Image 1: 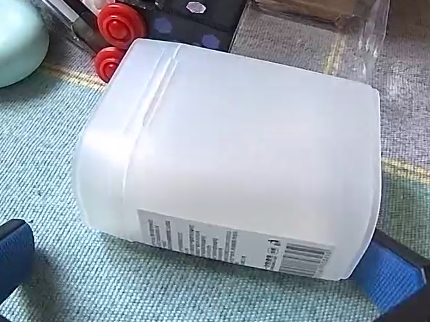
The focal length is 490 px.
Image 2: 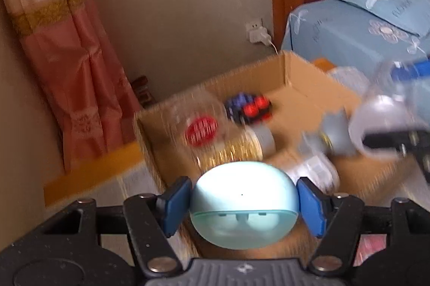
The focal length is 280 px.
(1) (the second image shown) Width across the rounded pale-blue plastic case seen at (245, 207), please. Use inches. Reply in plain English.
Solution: I'd say 2.1 inches.
